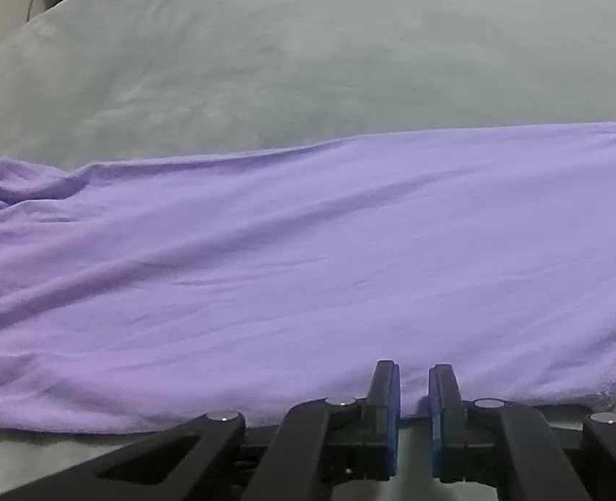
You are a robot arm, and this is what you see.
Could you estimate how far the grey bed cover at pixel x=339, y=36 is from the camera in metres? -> approx. 0.447 meters
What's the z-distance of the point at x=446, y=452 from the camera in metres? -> approx. 0.091 meters
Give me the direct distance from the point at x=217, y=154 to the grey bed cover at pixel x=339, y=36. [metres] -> approx. 0.225 meters
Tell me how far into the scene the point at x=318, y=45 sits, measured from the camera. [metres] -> approx. 0.428 meters
